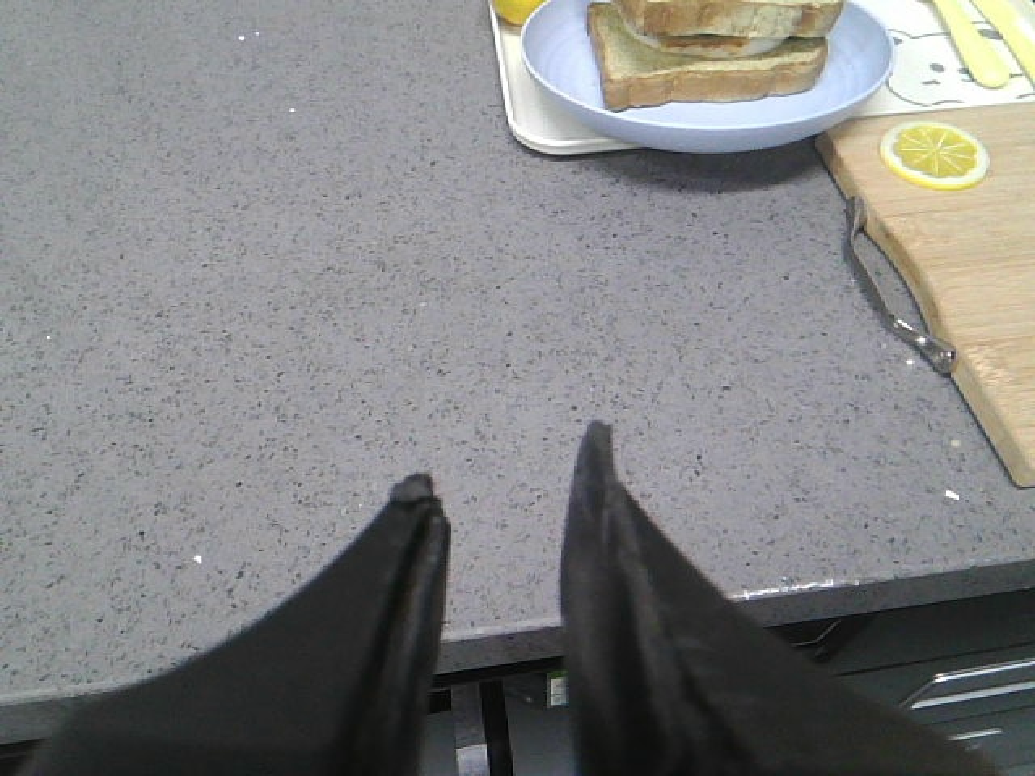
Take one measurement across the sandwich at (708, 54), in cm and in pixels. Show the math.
True span ≈ 13.6 cm
Edges: (595, 54), (825, 54)
Apparent span = 825 - 595 = 230 px
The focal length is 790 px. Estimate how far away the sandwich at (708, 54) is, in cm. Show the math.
Distance from the camera = focal length · true span / apparent span = 790 · 13.6 / 230 = 46.7 cm
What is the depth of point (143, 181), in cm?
47.7
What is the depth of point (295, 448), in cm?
35.7
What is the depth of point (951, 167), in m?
0.44
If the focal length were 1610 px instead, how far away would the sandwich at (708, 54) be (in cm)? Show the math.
Distance from the camera = focal length · true span / apparent span = 1610 · 13.6 / 230 = 95.2 cm
